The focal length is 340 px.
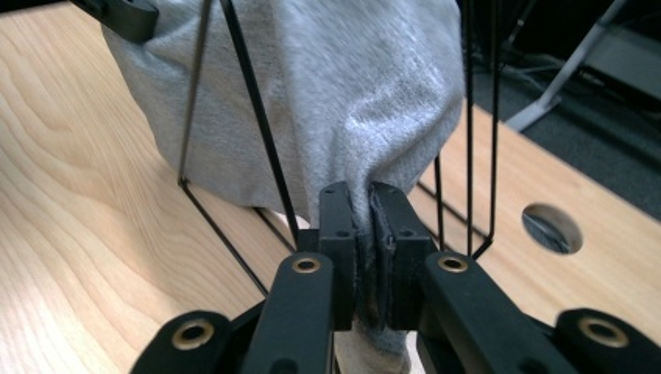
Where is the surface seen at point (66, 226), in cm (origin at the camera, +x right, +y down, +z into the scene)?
(-18.3, 2.8, 23.3)

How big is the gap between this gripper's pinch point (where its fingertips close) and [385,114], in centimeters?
3.2

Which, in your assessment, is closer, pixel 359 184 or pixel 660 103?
pixel 359 184

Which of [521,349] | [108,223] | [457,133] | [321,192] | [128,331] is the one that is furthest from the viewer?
[457,133]

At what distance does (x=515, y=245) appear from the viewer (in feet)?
0.88

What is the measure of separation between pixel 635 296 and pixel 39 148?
1.563 ft

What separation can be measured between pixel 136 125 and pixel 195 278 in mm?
162

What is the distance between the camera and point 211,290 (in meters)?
0.22

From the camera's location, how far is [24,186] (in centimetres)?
25.0

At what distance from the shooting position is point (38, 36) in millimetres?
362

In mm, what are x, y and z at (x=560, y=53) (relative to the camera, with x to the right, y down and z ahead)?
(1149, -663, 1674)

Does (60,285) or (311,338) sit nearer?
(311,338)

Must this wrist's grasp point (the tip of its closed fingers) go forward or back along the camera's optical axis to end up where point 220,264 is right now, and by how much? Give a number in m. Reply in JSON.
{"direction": "forward", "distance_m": 0.117}

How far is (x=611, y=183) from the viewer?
1.25 metres

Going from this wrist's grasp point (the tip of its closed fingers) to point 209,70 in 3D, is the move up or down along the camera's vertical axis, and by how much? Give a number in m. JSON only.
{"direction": "up", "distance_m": 0.062}

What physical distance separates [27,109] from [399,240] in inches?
14.46

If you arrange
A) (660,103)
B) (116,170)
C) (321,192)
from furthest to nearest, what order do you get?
(660,103), (116,170), (321,192)

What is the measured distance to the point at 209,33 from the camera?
15.0 cm

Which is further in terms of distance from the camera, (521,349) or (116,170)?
(116,170)

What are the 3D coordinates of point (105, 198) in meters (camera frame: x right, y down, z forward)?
(-0.167, 0.009, 0.250)

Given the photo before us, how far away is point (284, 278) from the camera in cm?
6.5

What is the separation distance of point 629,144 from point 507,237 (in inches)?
62.89

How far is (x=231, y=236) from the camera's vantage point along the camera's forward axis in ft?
0.80

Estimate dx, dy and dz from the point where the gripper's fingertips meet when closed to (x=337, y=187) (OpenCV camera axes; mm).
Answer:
(-6, -6, -7)

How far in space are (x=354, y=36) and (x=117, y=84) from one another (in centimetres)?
31.6

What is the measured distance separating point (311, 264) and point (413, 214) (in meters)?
0.03

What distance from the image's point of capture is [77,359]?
18.5cm
